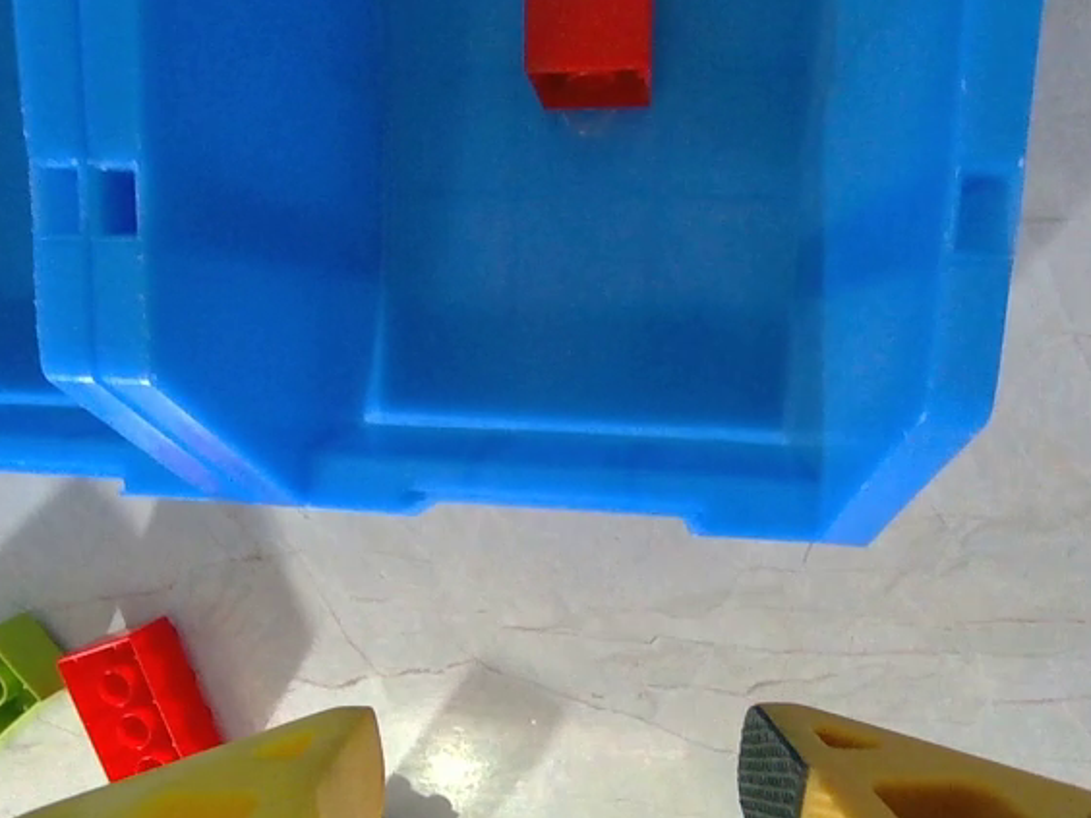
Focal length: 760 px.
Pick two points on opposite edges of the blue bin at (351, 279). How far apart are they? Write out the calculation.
Physical size ≈ 16.2 cm
Edges: (35, 268), (1010, 268)
Size in the image = 1010 - 35 = 975 px
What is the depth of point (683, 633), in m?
0.245
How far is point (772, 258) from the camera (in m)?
0.221
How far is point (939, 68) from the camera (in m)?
0.120
